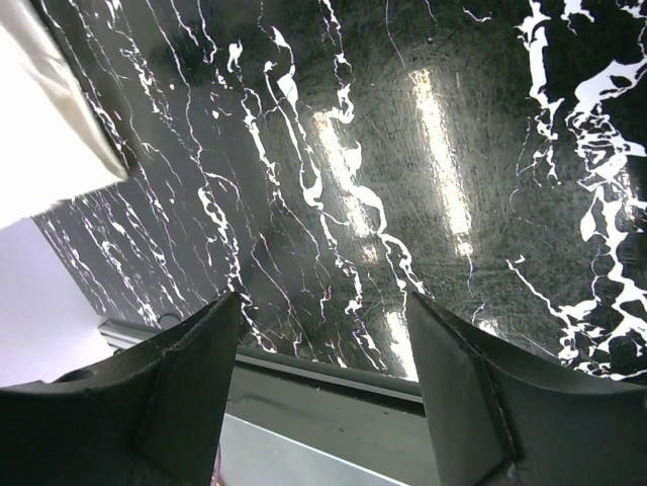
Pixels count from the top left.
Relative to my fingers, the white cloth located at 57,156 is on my left.
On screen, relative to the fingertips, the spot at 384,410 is lower.
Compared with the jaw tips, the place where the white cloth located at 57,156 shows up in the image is higher.
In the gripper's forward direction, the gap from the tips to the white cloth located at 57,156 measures 262 millimeters.
